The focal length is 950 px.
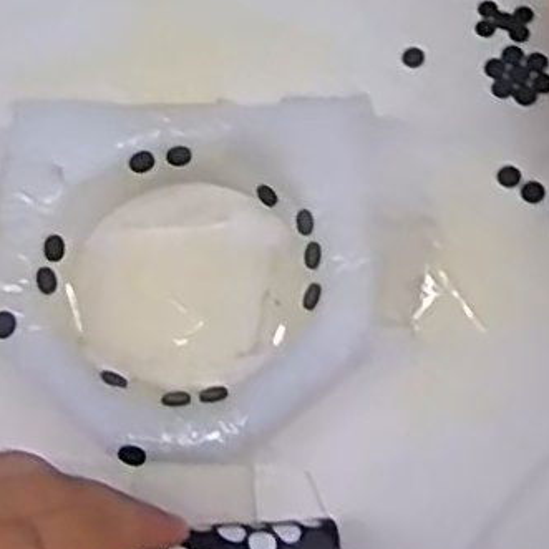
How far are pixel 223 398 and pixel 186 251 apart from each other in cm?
7.6

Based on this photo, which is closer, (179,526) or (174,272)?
(179,526)

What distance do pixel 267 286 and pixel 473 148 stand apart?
0.355 ft

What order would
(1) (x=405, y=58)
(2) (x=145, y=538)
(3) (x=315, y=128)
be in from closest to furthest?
1. (2) (x=145, y=538)
2. (3) (x=315, y=128)
3. (1) (x=405, y=58)

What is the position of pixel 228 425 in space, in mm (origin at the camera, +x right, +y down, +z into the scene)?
(-17, 53, 345)

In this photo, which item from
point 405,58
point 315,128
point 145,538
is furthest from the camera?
point 405,58

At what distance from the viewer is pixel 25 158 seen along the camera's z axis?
37.0cm

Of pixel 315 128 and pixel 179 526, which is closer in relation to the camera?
pixel 179 526

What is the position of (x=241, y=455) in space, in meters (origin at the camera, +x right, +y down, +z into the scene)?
(-0.012, 0.063, 0.345)

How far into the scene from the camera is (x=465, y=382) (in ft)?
1.257

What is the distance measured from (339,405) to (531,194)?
0.398 ft

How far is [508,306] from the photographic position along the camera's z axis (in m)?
0.389

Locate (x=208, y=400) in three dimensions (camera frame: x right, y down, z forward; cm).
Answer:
(-2.4, 4.5, 35.0)

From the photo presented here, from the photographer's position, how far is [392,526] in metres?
0.371

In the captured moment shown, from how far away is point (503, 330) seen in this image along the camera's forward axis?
38.7 centimetres

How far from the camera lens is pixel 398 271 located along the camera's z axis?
38.9 centimetres

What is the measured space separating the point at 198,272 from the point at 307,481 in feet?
0.307

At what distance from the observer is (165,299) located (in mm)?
394

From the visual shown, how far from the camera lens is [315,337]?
0.354m

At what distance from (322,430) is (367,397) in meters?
0.022

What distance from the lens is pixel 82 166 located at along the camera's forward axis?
1.209ft

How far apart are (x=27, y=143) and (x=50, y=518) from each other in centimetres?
14.5

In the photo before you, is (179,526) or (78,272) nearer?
(179,526)
